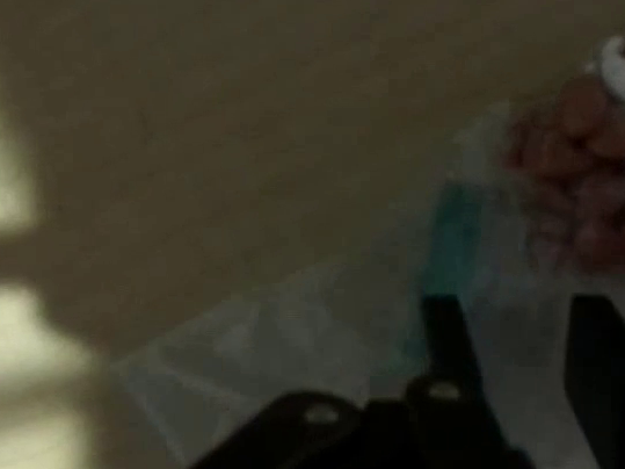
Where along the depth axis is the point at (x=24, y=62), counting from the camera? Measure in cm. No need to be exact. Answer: 20
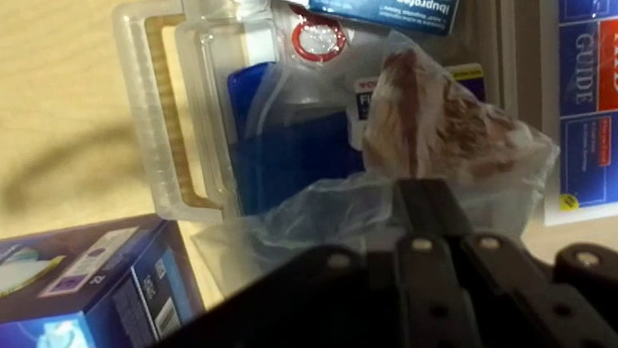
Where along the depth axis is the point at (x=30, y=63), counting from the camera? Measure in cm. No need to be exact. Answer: 41
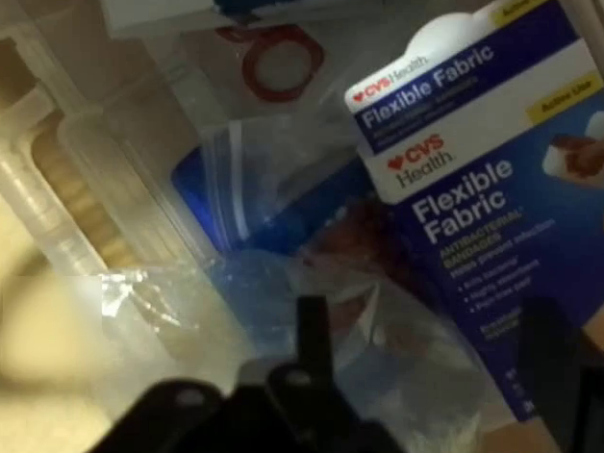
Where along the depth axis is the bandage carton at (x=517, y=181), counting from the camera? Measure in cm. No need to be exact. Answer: 22
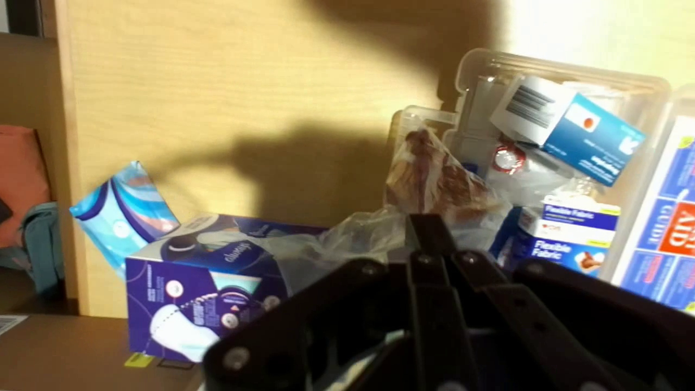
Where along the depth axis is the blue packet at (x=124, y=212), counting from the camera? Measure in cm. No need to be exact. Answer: 48
